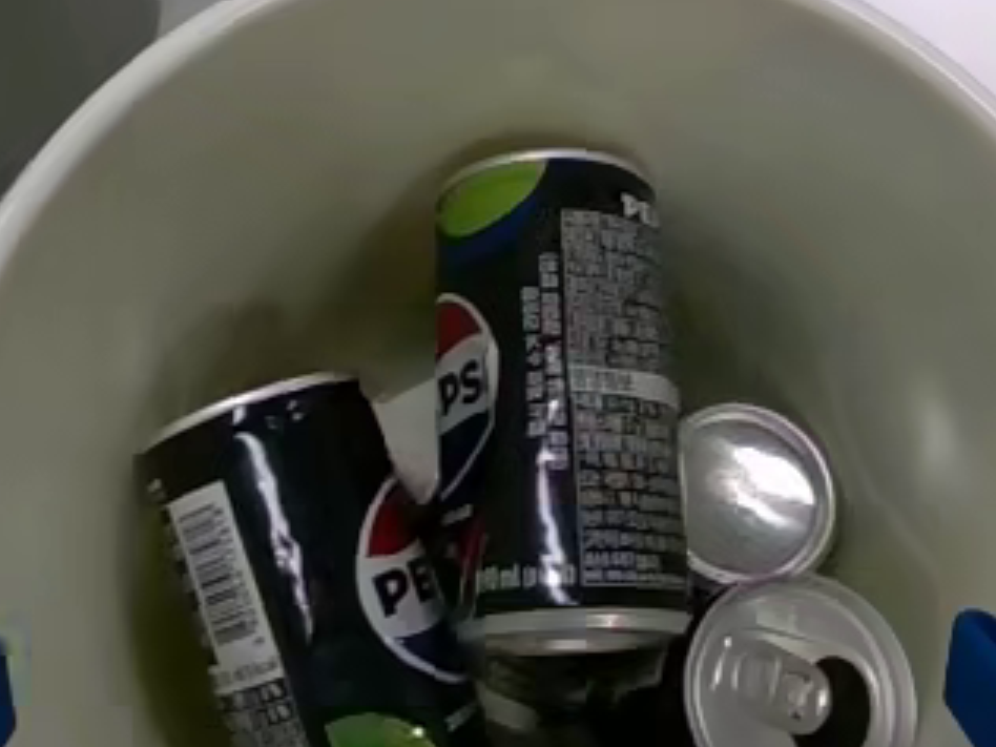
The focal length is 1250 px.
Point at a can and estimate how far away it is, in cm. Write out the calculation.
Position in the image: (357, 726)
Edges: (213, 682), (444, 605)
Size in pixels = √((444 - 213)² + (682 - 605)²) = 243 px
Physical size ≈ 4.9 cm
Distance = focal length × physical size / size in pixels = 1250 × 4.9 / 243 = 25.2 cm
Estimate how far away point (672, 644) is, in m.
0.27
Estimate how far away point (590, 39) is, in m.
0.25
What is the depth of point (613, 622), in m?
0.23
